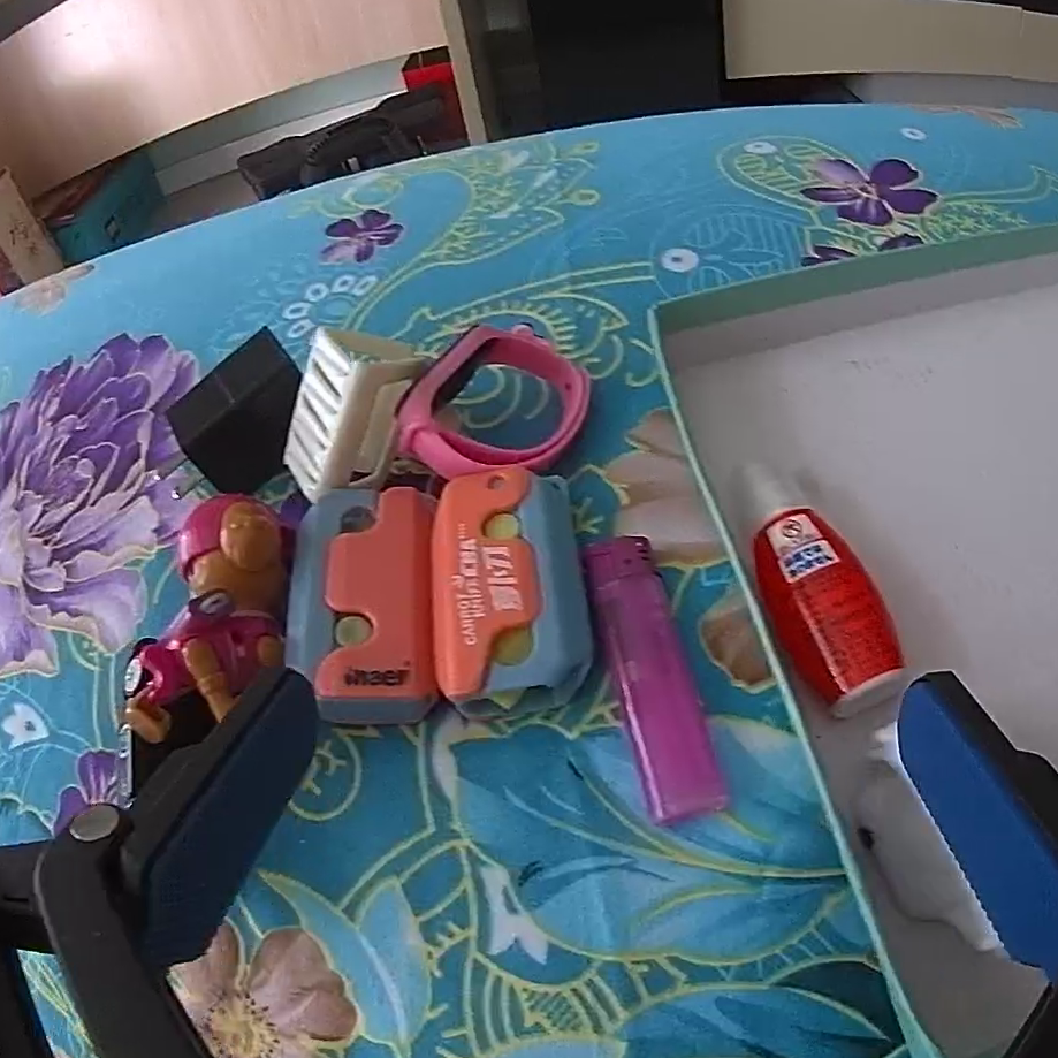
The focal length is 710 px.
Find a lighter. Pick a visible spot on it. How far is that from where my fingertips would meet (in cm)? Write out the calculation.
Where the fingertips would meet: at (601, 651), depth ≈ 13.1 cm
Lighter: at (661, 679), depth ≈ 17.1 cm
Ahead = object depth - fingertip depth = 17.1 - 13.1 = 4.0 cm
Right of the fingertips ≈ 1.5 cm
Down from the fingertips ≈ 1.8 cm
Total distance = √(ahead² + right² + down²) = √(4.0² + 1.5² + 1.8²) = 4.6 cm
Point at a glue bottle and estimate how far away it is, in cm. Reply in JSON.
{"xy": [824, 593], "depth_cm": 16.4}
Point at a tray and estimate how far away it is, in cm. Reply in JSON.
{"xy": [935, 334], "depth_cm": 24.0}
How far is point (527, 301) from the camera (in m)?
0.278
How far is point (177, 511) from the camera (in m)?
0.233
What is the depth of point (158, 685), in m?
0.150
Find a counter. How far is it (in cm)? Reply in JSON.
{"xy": [474, 207], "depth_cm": 32.1}
